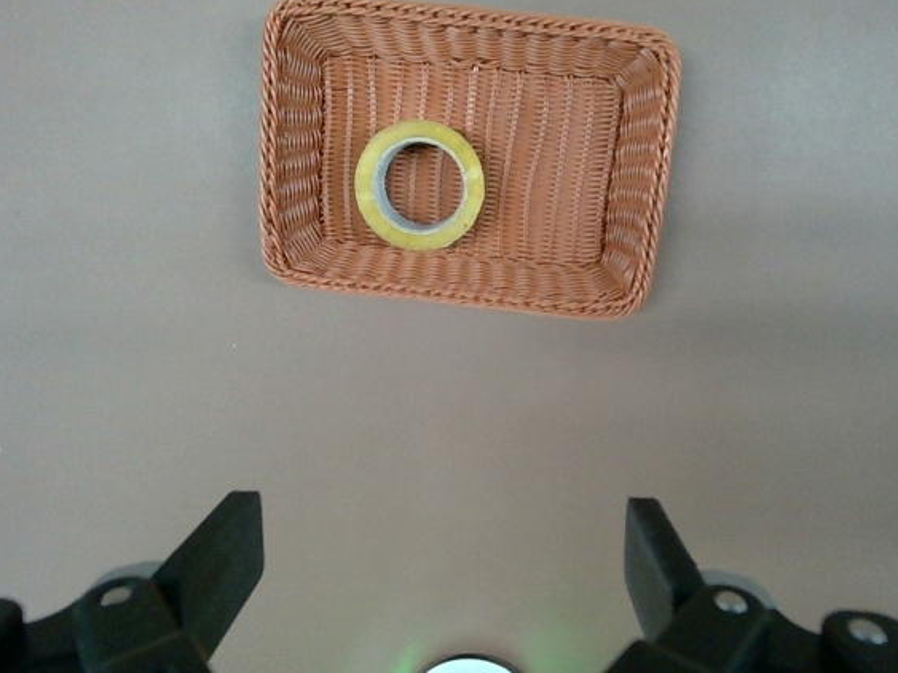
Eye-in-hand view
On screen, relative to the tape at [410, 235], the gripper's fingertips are lower.
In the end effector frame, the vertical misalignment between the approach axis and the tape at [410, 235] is 8.3 centimeters up.
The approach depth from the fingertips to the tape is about 39.8 centimeters.
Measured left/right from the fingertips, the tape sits 5.7 centimeters left.
